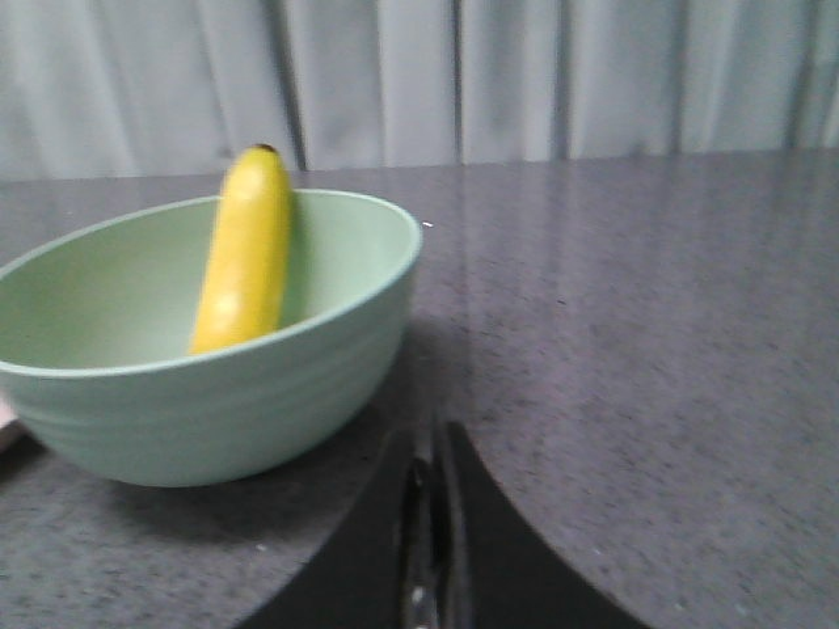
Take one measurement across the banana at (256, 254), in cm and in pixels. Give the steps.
Actual size ≈ 4.0 cm
Edges: (211, 245), (286, 260)
Apparent size = √((286 - 211)² + (260 - 245)²) = 76 px
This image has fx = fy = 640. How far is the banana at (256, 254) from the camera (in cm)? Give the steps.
Depth = focal length × actual size / apparent size = 640 × 4.0 / 76 = 33.7 cm
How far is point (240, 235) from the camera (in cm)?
34.7
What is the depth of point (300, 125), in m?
0.780
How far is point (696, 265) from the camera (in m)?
0.465
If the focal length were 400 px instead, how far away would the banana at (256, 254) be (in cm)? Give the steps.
Depth = focal length × actual size / apparent size = 400 × 4.0 / 76 = 21.1 cm
